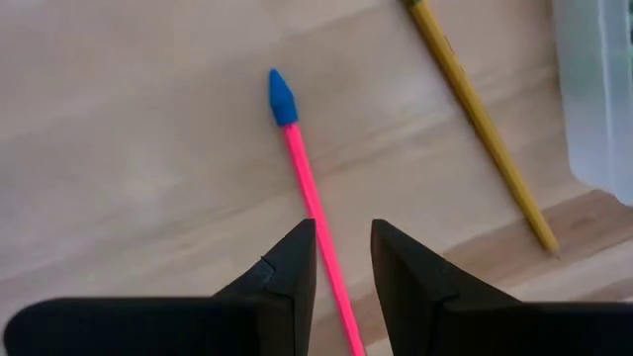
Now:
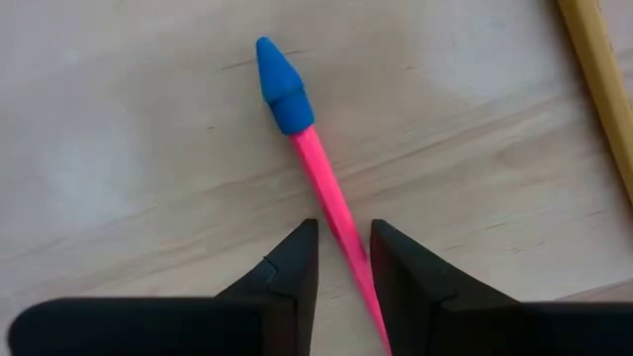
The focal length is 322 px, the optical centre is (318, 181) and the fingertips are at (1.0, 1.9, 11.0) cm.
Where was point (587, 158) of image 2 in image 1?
[467, 140]
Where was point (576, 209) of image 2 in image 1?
[467, 173]
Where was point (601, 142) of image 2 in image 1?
[474, 131]
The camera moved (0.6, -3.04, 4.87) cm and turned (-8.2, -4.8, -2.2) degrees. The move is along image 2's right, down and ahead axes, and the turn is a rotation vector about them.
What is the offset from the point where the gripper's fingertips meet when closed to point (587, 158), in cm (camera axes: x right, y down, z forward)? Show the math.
In image 1: (467, 140)
Lens distortion: small
With the camera's turn undone = (467, 140) rotated by (8.2, 4.8, 2.2) degrees = (509, 96)
Parallax in x = 509 − 587 = -78 px
Pixels from centre = 509 − 318 = 191 px
Depth = (focal length × move right − pixels from centre × move ahead) / parallax = (322 × 0.6 − 191 × 4.87) / (-78) = (193.2 − 930.17) / (-78) = -736.97 / (-78) = 9.4 cm
Right of the camera = (x − centre x) × depth / focal length = (587 − 318) × 9.4 / 322 = 7.9 cm
Down from the camera = (y − centre y) × depth / focal length = (158 − 181) × 9.4 / 322 = -0.7 cm
From the fingertips = (right, down, depth) − fingertips = (7.9, -0.7, 9.4) − (1.0, 1.9, 11.0) = (6.9, -2.6, -1.6) cm
Between the fingers? no
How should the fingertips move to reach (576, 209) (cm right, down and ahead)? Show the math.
In image 1: (467, 173)
Lens distortion: small
With the camera's turn undone = (467, 173) rotated by (8.2, 4.8, 2.2) degrees = (505, 132)
Parallax in y = 132 − 209 = -77 px
Pixels from centre = 132 − 181 = -49 px
Depth = (focal length × move down − pixels from centre × move ahead) / parallax = (322 × (-3.04) − (-49) × 4.87) / (-77) = (-978.88 − (-238.63)) / (-77) = -740.25 / (-77) = 9.6 cm
Right of the camera = (x − centre x) × depth / focal length = (576 − 318) × 9.6 / 322 = 7.7 cm
Down from the camera = (y − centre y) × depth / focal length = (209 − 181) × 9.6 / 322 = 0.8 cm
From the fingertips = (right, down, depth) − fingertips = (7.7, 0.8, 9.6) − (1.0, 1.9, 11.0) = (6.7, -1.1, -1.4) cm
Between the fingers? no
